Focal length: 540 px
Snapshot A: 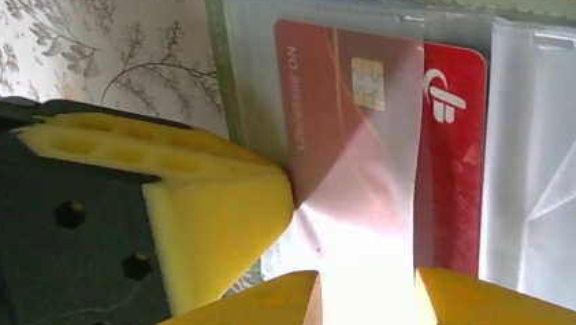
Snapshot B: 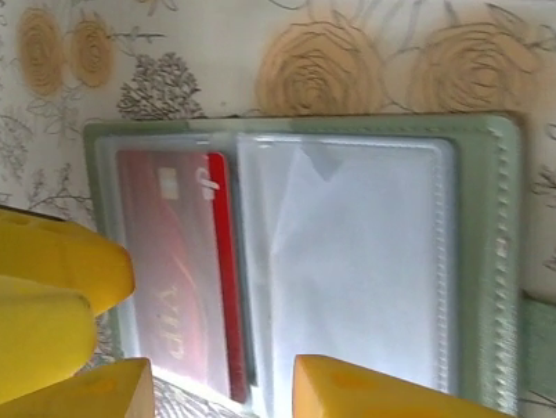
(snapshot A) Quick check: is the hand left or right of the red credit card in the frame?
Left
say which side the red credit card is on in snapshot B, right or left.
Left
